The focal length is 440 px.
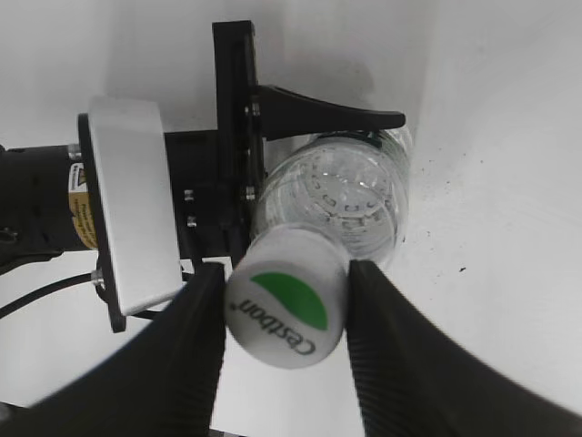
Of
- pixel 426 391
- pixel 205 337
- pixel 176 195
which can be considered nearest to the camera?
pixel 426 391

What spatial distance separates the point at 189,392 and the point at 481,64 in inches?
9.20

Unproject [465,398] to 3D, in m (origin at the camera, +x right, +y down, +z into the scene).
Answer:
(0.024, 0.028, 0.064)

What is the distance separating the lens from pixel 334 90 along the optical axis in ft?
0.895

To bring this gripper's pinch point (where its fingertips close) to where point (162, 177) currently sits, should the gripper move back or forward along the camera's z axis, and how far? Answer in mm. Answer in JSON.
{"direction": "forward", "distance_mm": 32}

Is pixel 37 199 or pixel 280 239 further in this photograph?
pixel 37 199

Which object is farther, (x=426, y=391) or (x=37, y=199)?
(x=37, y=199)

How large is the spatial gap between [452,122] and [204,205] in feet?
0.496

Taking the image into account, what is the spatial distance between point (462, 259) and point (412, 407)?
23.1 cm

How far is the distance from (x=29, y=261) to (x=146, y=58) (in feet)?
0.482

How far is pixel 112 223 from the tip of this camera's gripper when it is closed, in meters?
0.070

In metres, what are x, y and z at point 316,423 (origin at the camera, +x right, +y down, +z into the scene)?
(0.018, 0.171, 0.346)

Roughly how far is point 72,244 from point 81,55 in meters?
0.153

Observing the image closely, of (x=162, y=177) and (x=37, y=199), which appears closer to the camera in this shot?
(x=162, y=177)

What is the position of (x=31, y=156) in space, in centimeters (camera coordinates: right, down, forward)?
(-13.1, -2.3, 22.5)

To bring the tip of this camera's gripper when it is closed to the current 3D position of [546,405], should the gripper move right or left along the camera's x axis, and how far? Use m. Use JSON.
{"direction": "right", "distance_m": 0.036}

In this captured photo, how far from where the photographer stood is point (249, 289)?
0.365 feet

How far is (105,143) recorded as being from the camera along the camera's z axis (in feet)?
0.478

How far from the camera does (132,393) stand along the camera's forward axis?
0.065m

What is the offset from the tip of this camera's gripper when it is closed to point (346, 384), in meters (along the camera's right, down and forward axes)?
(0.040, 0.108, 0.208)

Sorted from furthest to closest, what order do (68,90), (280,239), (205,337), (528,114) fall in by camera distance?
(68,90) > (528,114) > (280,239) > (205,337)

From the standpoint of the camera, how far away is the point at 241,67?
0.221 m

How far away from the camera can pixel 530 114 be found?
0.247m

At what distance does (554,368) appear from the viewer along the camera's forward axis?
28.2 cm

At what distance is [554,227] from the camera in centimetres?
26.0

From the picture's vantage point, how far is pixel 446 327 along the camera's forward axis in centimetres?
29.5

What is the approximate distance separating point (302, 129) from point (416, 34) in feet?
0.303
